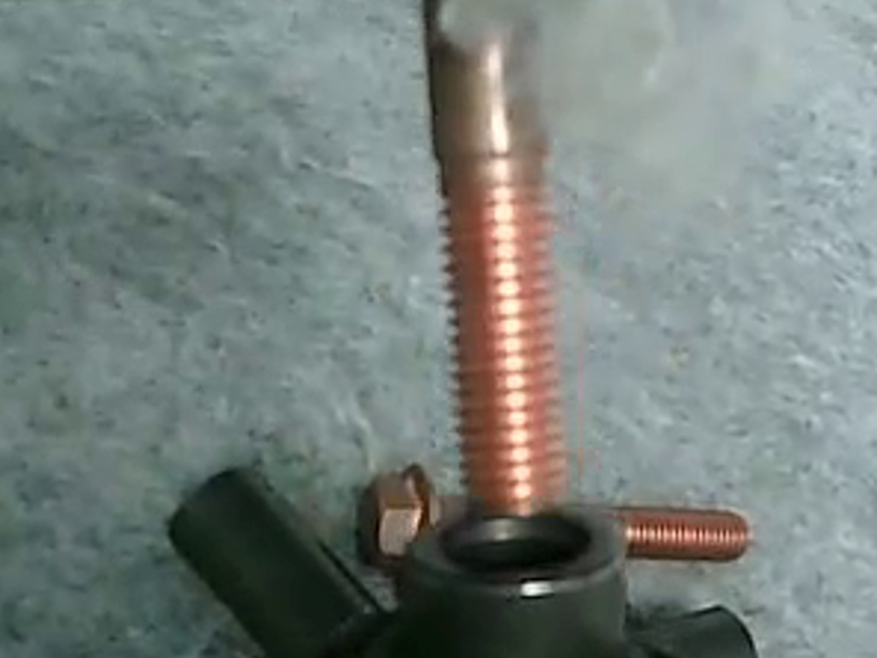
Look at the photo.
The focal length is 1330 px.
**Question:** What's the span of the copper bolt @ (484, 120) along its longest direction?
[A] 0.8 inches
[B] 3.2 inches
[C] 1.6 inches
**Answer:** C

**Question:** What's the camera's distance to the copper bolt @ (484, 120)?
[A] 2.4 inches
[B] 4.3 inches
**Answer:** B

